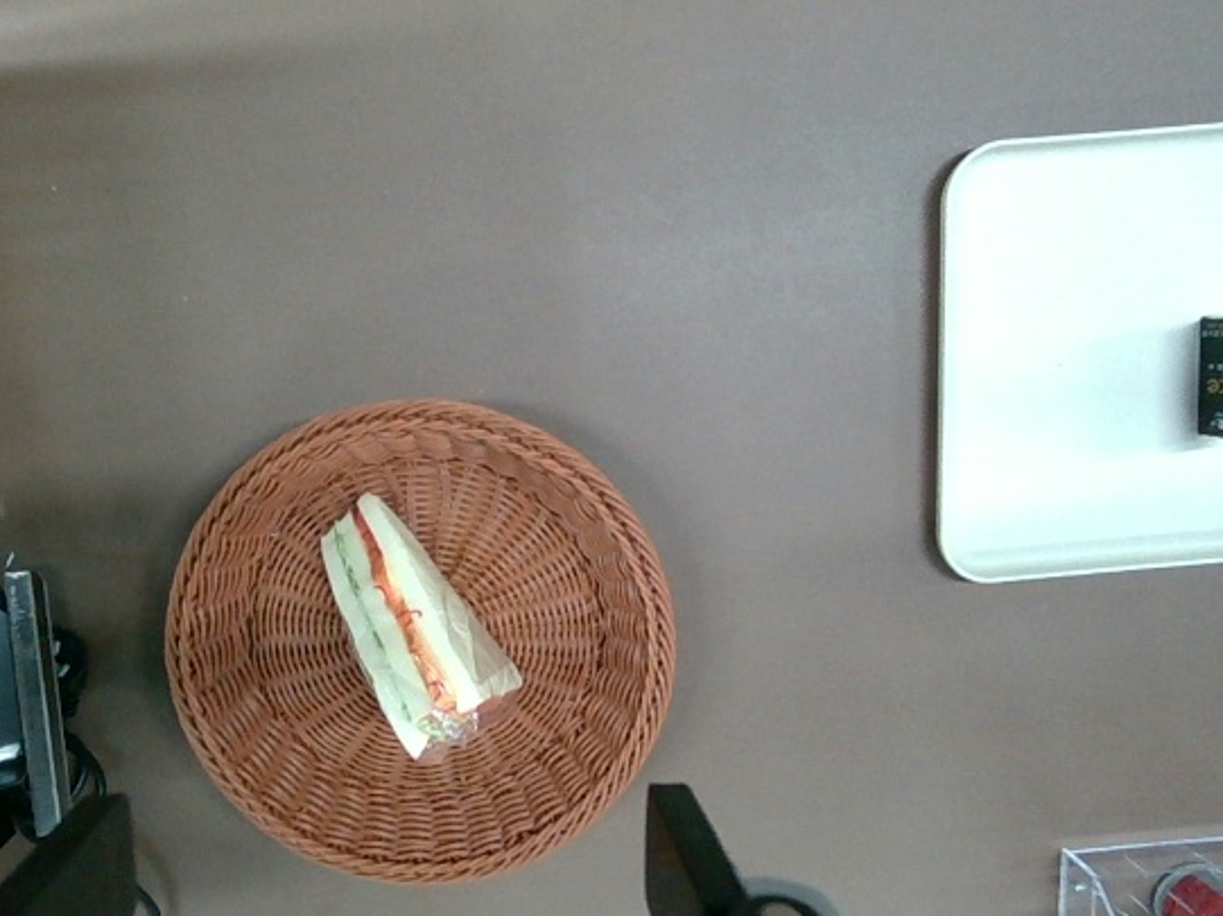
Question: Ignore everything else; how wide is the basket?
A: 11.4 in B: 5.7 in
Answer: A

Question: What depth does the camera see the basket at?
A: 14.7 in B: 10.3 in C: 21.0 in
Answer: C

